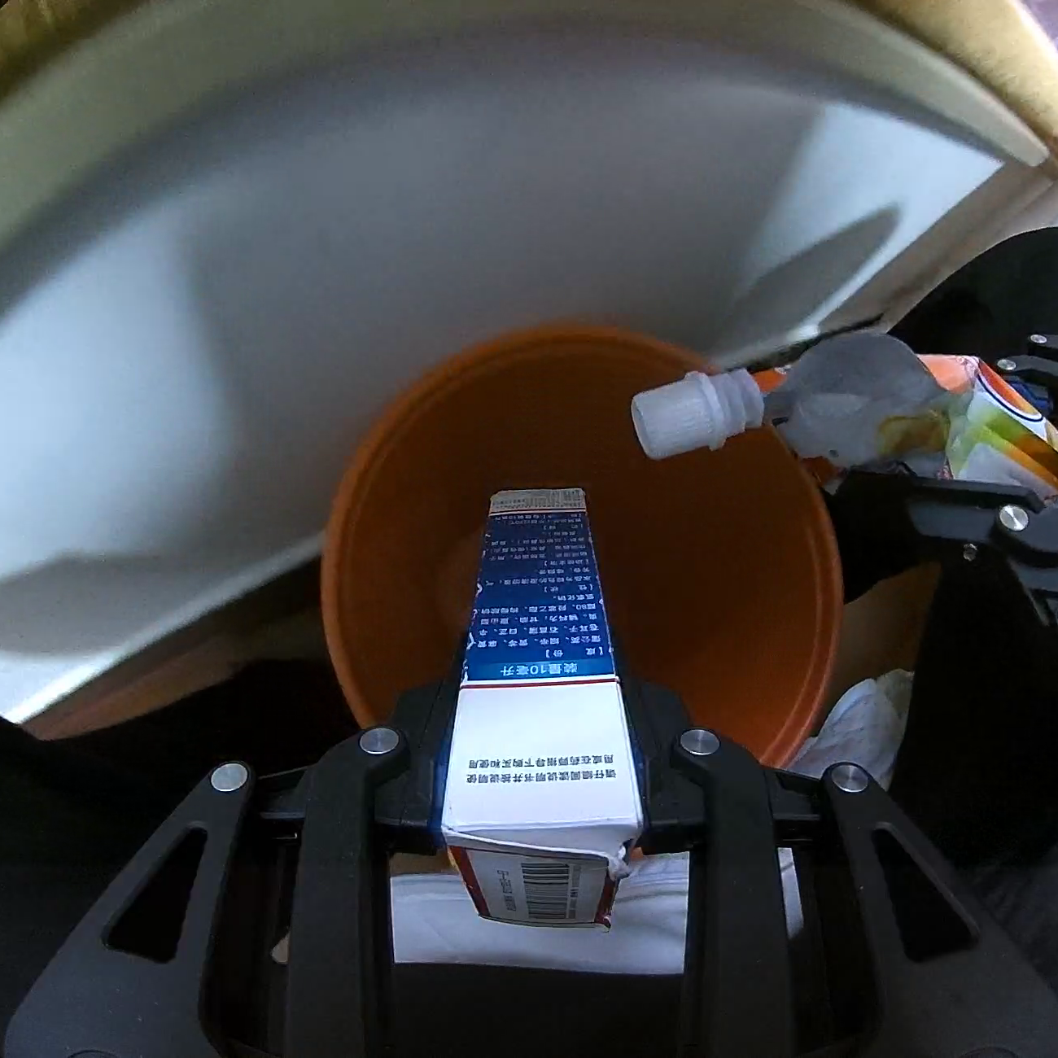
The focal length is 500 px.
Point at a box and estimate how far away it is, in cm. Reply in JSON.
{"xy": [540, 784], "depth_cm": 6.9}
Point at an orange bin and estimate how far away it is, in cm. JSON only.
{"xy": [749, 630], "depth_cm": 24.2}
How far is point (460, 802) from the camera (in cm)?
6.7
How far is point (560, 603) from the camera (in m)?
0.110
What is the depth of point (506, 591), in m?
0.114
